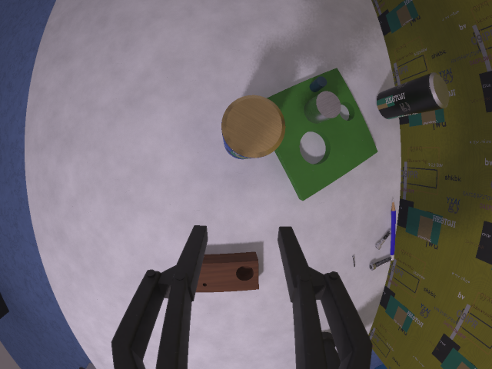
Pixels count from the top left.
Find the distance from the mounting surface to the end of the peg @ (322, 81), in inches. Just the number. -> 1
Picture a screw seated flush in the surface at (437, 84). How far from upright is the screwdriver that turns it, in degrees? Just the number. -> 1
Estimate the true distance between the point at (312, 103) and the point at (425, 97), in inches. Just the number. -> 7
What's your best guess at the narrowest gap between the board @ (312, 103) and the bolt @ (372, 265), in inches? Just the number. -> 8
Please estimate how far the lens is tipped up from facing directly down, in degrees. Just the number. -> 8
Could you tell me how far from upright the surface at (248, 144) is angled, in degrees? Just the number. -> 90
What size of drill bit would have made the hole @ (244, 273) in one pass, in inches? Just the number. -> 1
